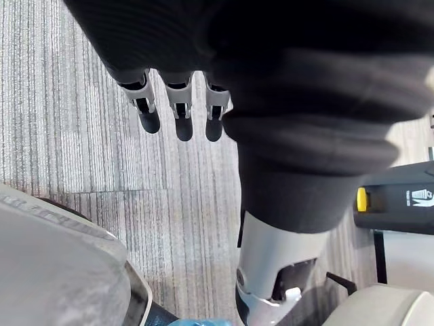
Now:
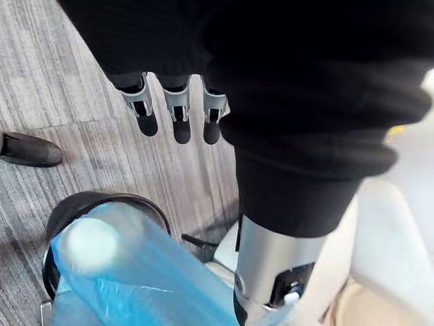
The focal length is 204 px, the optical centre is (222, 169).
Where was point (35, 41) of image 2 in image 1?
[102, 98]
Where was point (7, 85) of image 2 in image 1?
[56, 140]
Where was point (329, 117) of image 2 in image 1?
on the gripper
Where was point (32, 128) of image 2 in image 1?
[68, 192]
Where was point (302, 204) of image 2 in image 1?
on the gripper
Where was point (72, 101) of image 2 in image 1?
[125, 165]
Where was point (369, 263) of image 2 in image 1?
out of view
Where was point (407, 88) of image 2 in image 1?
on the gripper
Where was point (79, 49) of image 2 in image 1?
hidden
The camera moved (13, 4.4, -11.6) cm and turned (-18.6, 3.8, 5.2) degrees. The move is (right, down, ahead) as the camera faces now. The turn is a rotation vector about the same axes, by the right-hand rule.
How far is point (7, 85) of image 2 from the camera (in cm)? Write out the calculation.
In image 1: (56, 140)
Lens distortion: small
Corrected for the turn = (56, 140) rotated by (18.6, -3.8, -5.2) degrees = (8, 82)
Parallax in y = 82 - 85 = -3 px, too small to triangulate
Depth by eye: about 41.6 cm
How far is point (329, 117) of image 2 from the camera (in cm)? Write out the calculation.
In image 1: it moves with the camera, so can't triangulate
Depth by eye: about 4.8 cm
